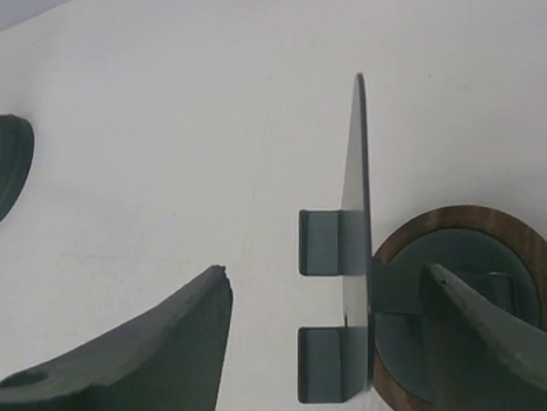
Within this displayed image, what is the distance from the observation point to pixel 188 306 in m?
0.112

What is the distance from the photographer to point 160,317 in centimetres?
10.7

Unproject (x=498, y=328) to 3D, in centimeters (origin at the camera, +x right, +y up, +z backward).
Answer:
(4.0, -2.2, -9.3)

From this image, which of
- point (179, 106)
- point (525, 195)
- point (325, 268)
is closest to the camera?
point (325, 268)

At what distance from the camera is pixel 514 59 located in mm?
236

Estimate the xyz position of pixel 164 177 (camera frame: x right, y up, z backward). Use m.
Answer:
(-0.073, 0.019, -0.376)

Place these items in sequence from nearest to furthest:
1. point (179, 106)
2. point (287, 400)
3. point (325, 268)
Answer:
1. point (325, 268)
2. point (287, 400)
3. point (179, 106)

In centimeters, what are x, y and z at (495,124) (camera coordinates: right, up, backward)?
(9.9, 3.6, -23.3)

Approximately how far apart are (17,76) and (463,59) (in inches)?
19.60

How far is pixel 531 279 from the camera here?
7.67 inches

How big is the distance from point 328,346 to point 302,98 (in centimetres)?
17.3

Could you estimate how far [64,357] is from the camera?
9.1cm

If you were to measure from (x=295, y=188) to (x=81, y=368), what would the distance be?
0.222 meters

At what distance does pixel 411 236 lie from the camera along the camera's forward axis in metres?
0.235

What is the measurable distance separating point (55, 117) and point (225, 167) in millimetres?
240

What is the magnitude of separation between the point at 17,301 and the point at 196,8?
27.2 cm

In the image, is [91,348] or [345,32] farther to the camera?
[345,32]

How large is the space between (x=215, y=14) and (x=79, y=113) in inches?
6.36

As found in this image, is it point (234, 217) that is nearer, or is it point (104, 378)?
point (104, 378)

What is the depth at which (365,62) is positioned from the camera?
0.959 feet

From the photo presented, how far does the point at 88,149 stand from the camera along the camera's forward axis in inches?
17.79

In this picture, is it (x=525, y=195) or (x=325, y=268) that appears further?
(x=525, y=195)

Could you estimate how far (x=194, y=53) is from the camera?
1.305ft
